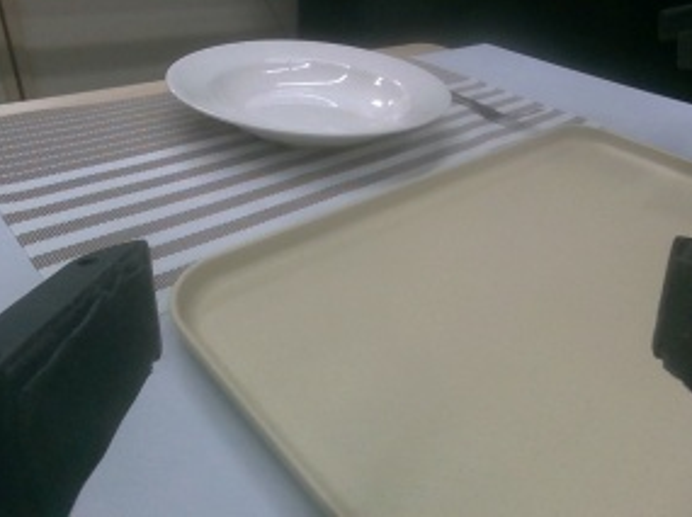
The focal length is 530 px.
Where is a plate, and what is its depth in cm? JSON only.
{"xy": [312, 93], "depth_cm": 45.4}
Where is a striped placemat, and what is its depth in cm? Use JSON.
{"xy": [103, 173], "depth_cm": 32.1}
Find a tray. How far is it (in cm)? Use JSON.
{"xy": [418, 333], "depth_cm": 22.7}
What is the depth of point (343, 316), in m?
0.232
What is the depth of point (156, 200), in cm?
30.3
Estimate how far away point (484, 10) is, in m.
1.160
